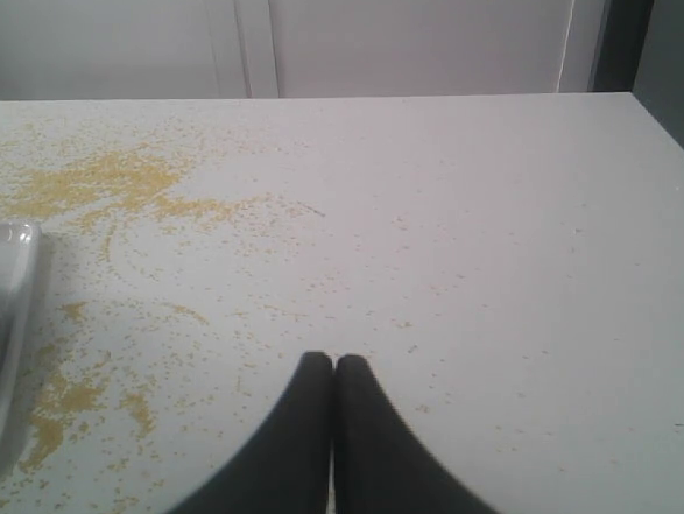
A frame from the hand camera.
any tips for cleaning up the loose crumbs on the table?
sweep them gently together, don't scatter them
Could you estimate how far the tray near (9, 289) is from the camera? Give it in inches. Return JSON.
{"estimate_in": 16.7}
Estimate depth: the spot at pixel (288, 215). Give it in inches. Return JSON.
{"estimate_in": 19.9}
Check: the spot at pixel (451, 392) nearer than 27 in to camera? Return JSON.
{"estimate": true}
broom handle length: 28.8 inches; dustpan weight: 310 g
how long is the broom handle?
28.8 inches
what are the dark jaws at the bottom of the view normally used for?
gripping and picking things up
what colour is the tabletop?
the tabletop is white.
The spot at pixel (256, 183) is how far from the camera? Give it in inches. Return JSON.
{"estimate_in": 21.7}
